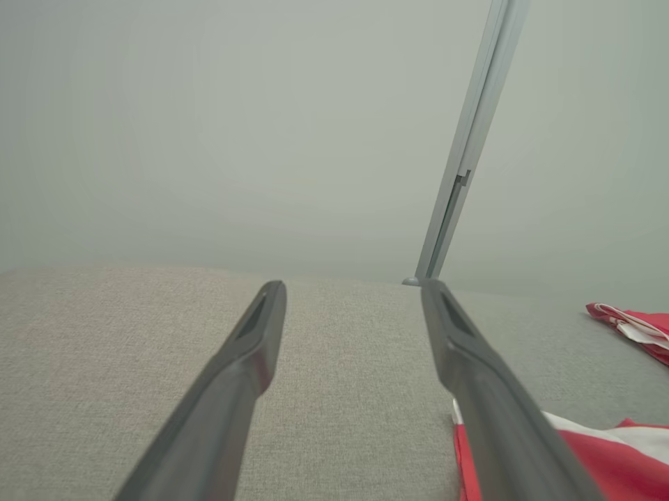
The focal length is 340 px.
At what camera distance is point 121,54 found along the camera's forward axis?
22.72 inches

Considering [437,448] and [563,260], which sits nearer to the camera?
[437,448]

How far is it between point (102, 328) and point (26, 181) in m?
0.52

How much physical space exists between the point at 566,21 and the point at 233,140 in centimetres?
65.3

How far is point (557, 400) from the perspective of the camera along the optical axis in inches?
11.35

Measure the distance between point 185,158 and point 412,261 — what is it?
50.8 centimetres

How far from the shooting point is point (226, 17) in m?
0.57

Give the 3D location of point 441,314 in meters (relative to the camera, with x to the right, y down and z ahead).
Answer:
(0.028, 0.017, 0.088)

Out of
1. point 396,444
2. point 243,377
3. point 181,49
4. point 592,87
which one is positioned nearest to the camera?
point 243,377

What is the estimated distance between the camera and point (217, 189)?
0.68m

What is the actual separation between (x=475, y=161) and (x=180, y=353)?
2.120 ft

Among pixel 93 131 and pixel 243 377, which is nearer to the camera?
pixel 243 377

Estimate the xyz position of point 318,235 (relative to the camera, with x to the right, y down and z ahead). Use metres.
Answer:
(-0.034, -0.031, 0.730)

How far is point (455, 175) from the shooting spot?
2.311 ft

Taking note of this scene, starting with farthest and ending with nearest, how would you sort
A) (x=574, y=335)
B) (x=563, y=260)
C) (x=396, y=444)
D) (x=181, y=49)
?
(x=563, y=260) → (x=181, y=49) → (x=574, y=335) → (x=396, y=444)

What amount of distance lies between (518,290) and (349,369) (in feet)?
2.30

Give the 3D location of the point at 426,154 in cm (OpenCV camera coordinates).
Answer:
(18.4, -19.4, 67.8)

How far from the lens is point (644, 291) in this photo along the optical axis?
0.84 m

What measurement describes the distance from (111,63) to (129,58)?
3.1 cm

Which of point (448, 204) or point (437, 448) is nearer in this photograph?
point (437, 448)

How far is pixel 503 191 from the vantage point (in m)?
0.72

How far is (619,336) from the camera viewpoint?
415 mm

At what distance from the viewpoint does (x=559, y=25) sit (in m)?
0.60
